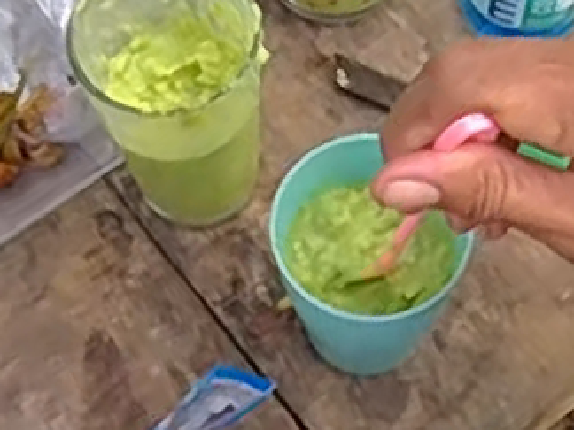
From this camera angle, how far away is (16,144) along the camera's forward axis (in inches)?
20.21

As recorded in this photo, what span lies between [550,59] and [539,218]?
0.04 meters

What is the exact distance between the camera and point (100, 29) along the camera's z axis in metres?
0.43

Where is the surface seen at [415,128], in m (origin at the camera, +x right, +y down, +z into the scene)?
(0.034, -0.023, 0.287)

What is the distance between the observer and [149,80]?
450mm

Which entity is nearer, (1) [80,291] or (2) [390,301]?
(2) [390,301]

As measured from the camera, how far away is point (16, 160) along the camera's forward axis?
513mm

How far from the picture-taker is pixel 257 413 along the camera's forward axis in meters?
0.48

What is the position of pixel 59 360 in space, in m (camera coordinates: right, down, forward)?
(-0.097, 0.061, 0.489)

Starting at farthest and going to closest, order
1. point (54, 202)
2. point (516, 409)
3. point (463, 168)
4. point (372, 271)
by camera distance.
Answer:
point (54, 202)
point (516, 409)
point (372, 271)
point (463, 168)

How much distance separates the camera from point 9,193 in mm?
517

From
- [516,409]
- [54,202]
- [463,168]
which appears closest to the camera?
[463,168]

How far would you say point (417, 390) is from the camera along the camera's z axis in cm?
47.5

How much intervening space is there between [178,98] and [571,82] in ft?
0.72

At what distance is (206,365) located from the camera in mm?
485

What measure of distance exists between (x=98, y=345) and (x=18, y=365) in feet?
0.11

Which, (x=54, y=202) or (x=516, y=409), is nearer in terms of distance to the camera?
(x=516, y=409)

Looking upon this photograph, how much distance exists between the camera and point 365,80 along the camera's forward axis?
1.739ft

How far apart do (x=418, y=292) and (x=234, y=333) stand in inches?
4.01

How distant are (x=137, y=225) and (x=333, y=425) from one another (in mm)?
129

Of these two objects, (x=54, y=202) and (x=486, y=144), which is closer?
(x=486, y=144)

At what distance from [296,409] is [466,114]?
0.23 metres

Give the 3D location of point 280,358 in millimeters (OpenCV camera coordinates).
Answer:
(-2, 61, 483)
